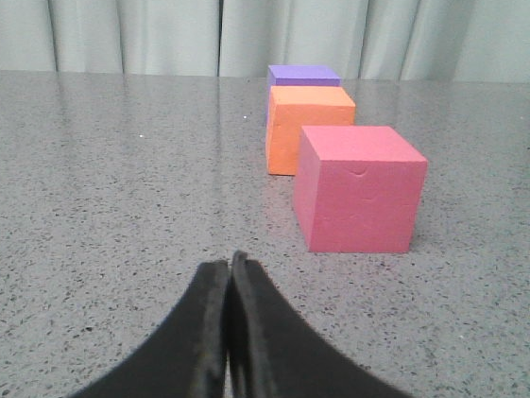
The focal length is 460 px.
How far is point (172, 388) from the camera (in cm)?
6.5
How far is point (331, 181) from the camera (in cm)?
25.9
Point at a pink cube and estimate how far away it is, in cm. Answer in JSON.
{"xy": [361, 174], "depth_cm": 25.7}
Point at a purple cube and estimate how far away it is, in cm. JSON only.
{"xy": [281, 75], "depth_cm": 44.6}
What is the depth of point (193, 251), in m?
0.275
